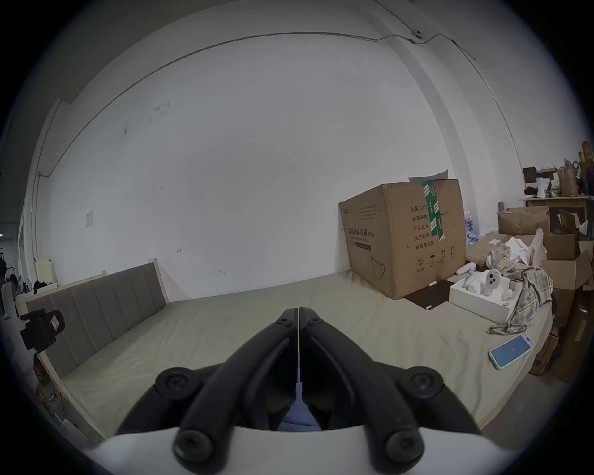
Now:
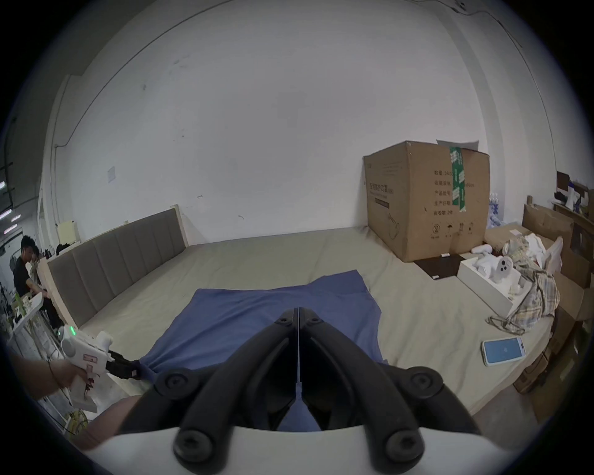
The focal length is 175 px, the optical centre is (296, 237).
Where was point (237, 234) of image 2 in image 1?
[219, 290]
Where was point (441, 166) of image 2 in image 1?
[416, 202]
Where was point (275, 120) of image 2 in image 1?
[252, 173]
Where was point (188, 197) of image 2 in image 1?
[167, 251]
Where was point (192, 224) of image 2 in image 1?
[172, 279]
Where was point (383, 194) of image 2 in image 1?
[363, 237]
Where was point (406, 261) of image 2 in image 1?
[397, 298]
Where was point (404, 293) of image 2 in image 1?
[402, 329]
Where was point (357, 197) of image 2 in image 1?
[336, 243]
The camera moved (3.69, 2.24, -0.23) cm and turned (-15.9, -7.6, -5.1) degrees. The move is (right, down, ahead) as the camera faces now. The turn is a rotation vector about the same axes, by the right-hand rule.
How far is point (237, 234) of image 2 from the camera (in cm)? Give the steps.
Match in image 1: (219, 290)
Lens distortion: too large to triangulate
Depth ≈ 132.5 cm
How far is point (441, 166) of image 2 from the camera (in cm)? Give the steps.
Match in image 1: (416, 202)
Lens distortion: too large to triangulate
Depth ≈ 50.5 cm
